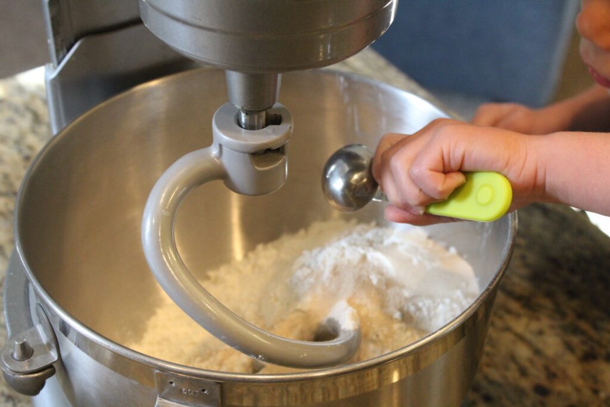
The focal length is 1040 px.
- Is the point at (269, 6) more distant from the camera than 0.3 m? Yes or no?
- yes
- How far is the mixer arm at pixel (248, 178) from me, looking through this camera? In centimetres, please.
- about 52.9 cm
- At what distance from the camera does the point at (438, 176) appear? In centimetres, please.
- about 56.3 cm
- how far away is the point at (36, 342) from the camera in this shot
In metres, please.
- about 0.559 m
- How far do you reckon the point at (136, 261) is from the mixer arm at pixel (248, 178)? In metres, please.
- about 0.212 m
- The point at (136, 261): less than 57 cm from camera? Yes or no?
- no
